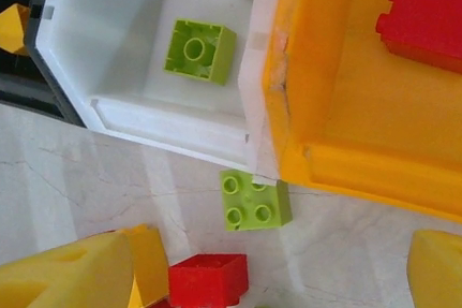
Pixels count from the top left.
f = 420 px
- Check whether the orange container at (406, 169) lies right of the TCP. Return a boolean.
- True
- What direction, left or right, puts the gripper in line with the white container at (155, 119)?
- Left, no doubt.
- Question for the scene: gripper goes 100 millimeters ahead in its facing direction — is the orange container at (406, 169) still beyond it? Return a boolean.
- False
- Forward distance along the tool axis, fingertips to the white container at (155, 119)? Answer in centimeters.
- Estimated 12.0 centimeters.
